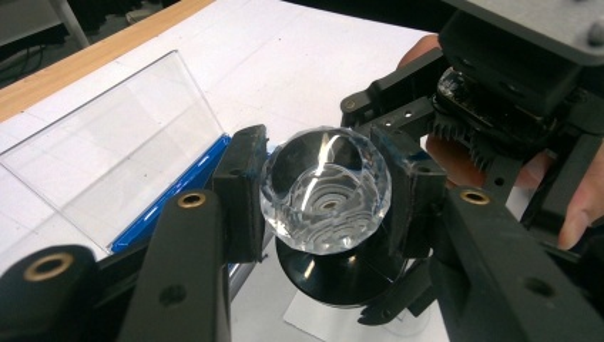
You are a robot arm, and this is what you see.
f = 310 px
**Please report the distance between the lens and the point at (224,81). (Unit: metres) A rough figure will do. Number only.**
0.38

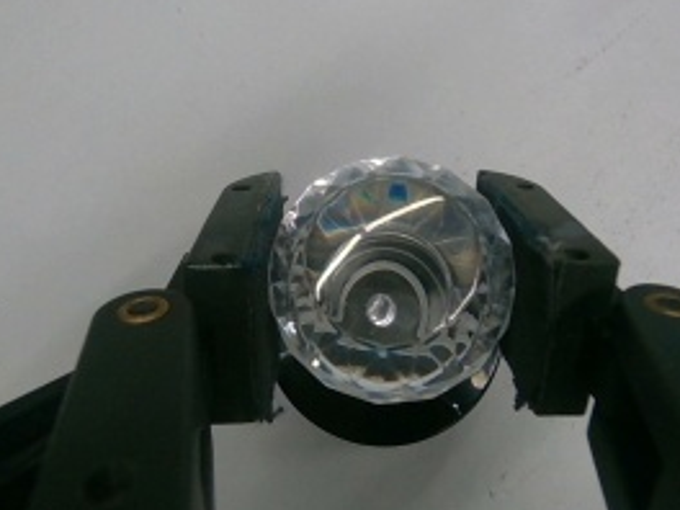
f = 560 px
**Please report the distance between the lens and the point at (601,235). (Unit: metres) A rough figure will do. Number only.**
0.15

